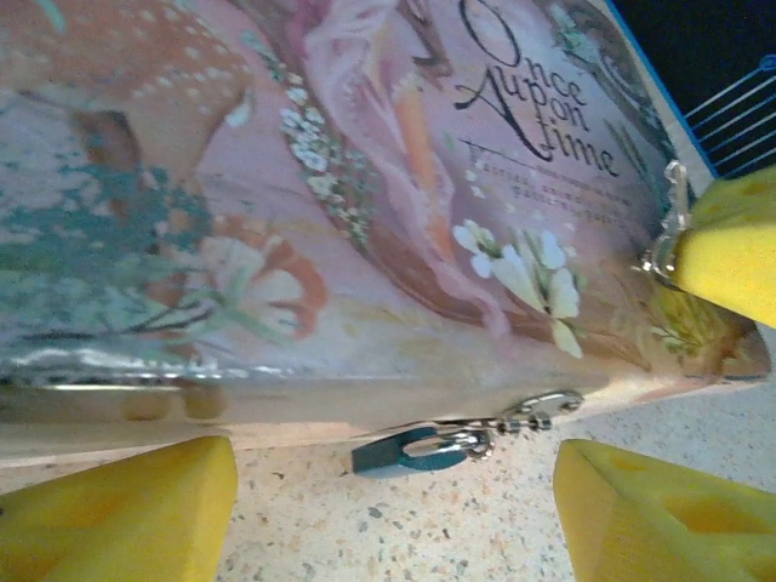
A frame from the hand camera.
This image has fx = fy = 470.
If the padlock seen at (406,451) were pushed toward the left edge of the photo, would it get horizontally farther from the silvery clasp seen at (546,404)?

yes

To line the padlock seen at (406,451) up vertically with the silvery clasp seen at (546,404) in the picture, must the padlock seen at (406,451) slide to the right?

yes

